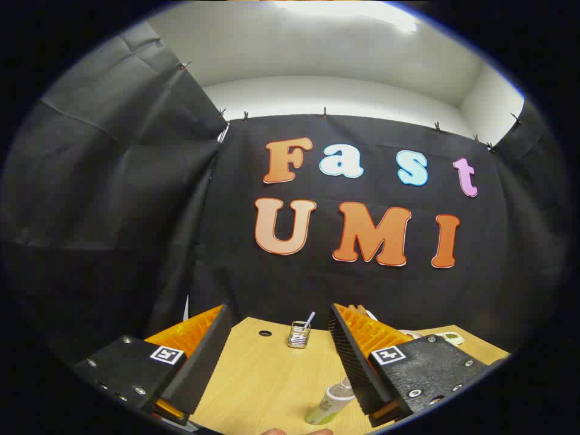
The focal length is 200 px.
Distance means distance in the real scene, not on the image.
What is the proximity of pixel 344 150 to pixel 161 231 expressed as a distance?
3.542 feet

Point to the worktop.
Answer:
(265, 374)

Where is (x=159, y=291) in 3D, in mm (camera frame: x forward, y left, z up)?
(731, 622, -399)

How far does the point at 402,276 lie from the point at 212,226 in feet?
3.38

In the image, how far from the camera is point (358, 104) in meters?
1.35

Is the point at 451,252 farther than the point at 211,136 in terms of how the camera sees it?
No

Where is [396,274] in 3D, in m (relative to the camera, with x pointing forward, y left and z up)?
(0.800, -0.504, -0.301)

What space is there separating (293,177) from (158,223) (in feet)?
2.42

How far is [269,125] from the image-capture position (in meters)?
1.25

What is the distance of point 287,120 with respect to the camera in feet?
4.07

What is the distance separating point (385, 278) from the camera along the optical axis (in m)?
0.81

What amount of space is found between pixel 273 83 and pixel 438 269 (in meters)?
2.33

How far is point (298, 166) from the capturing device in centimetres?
107.6

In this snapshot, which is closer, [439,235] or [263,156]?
[439,235]

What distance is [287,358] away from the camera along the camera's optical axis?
472 millimetres

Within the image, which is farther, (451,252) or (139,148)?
(451,252)

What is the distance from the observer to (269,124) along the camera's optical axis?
125.5 cm

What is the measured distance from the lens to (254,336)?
0.64 meters
